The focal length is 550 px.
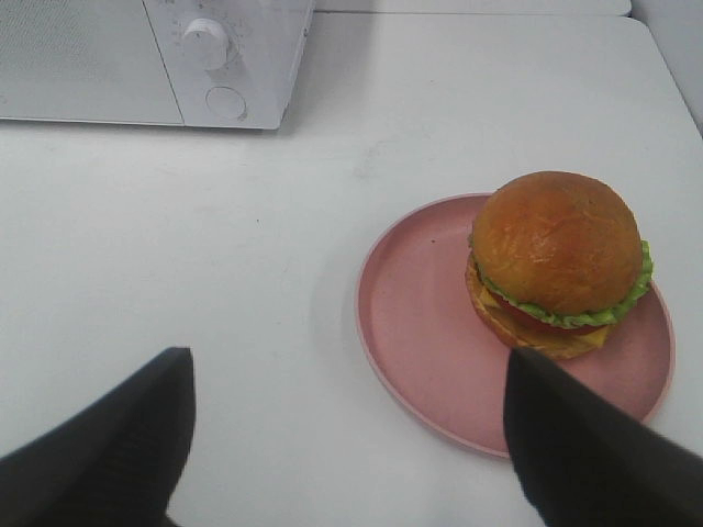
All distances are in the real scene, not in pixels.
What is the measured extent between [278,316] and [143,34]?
0.846 feet

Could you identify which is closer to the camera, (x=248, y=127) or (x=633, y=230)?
(x=633, y=230)

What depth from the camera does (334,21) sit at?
0.665 metres

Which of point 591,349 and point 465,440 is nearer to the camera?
point 465,440

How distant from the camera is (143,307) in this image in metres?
0.414

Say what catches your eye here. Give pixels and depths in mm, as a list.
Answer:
- burger (558, 261): 328 mm
- pink round plate (417, 329): 394 mm

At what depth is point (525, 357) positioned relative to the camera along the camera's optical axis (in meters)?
0.113

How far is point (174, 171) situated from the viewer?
0.508 meters

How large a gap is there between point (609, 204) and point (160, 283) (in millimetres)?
323

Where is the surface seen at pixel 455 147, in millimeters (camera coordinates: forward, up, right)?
(518, 89, 98)

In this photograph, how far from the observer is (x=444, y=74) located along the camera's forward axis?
0.593 metres

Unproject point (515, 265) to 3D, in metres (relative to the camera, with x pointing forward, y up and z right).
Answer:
(0.339, -0.014, 0.101)

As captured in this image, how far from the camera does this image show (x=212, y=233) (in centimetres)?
45.9

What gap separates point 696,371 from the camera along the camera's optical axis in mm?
371

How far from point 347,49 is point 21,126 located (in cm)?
35.0

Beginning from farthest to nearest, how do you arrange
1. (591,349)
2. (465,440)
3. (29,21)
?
(29,21) > (591,349) > (465,440)

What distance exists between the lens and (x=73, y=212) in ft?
1.569

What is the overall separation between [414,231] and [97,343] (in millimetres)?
248
